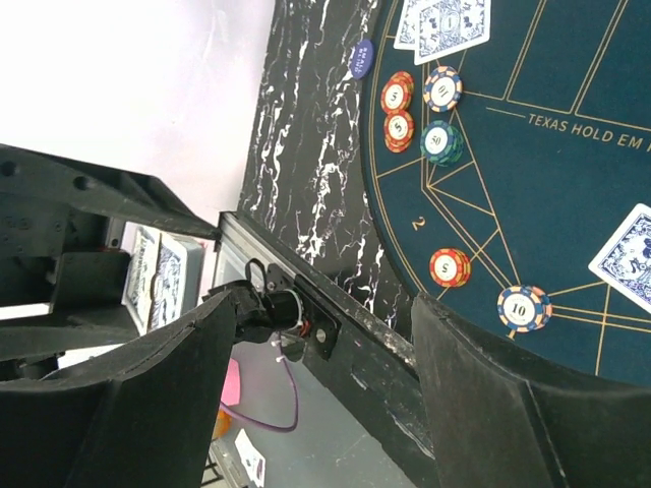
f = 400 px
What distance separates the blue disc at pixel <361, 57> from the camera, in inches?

19.8

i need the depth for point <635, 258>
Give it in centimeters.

29.7

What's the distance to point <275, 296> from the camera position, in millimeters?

617

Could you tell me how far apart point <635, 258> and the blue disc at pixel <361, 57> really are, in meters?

0.375

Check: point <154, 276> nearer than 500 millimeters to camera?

Yes

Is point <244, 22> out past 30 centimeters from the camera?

Yes

